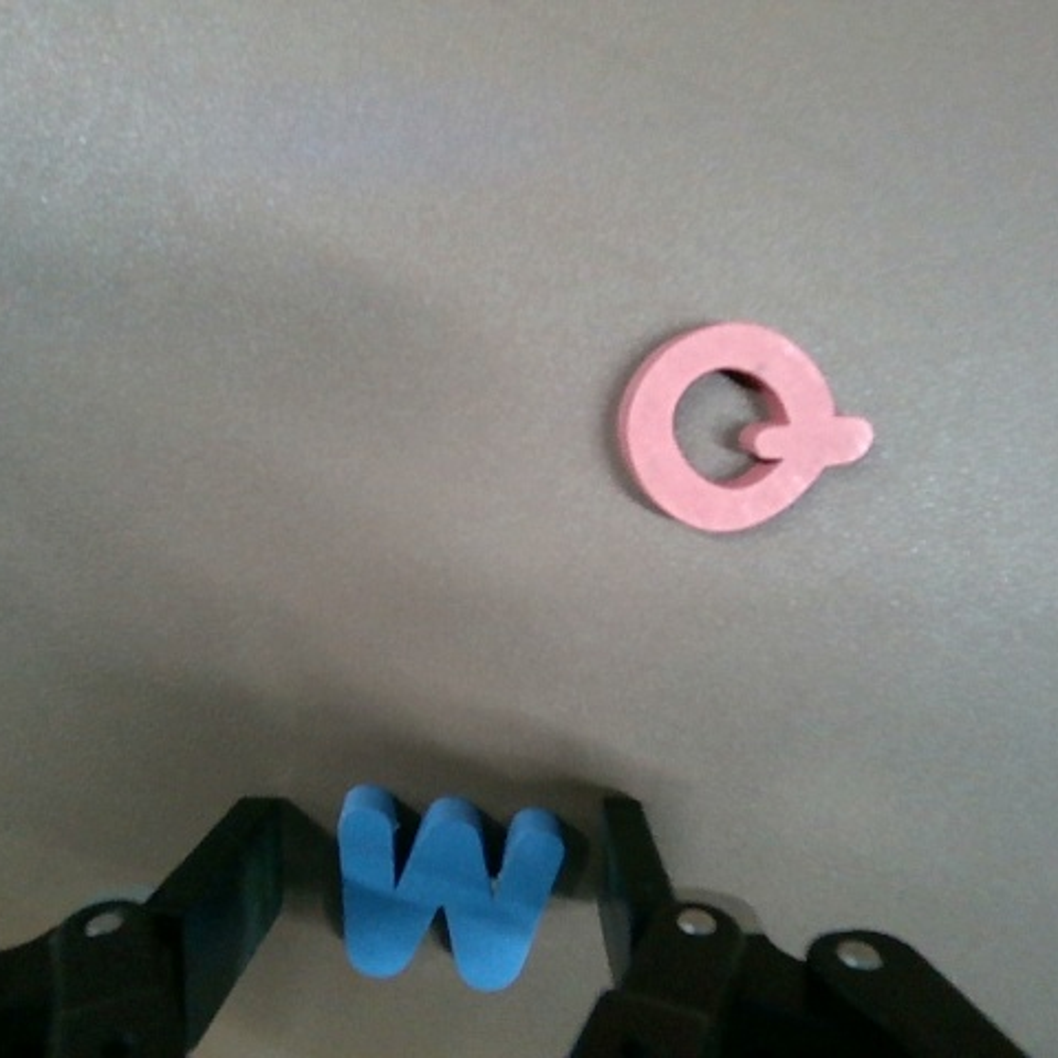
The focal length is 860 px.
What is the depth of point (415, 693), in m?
0.147
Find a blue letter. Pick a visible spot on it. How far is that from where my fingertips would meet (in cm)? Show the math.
Where the fingertips would meet: pixel (438, 861), depth ≈ 16.4 cm
Blue letter: pixel (389, 909), depth ≈ 14.5 cm
Forward = object depth - fingertip depth = 14.5 - 16.4 = -1.9 cm
Right of the fingertips ≈ -0.7 cm
Down from the fingertips ≈ 0.1 cm
Total distance = √(forward² + right² + down²) = √((-1.9)² + (-0.7)² + 0.1²) = 2.0 cm
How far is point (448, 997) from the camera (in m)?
0.157
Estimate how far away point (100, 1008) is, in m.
0.091
